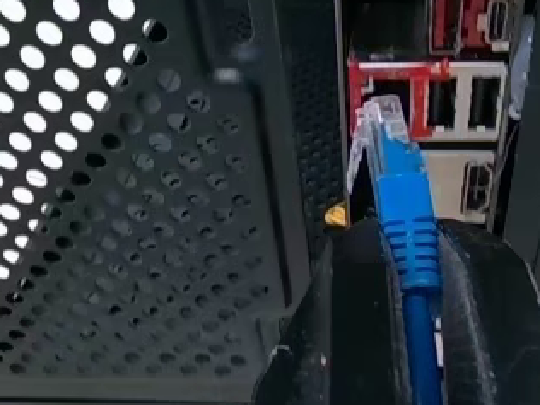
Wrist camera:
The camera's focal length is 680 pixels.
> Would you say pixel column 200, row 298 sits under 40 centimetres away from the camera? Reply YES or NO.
YES
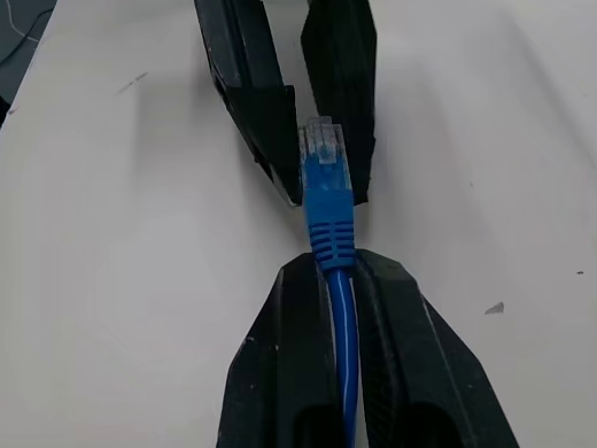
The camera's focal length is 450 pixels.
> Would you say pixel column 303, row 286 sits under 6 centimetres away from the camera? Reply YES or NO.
NO
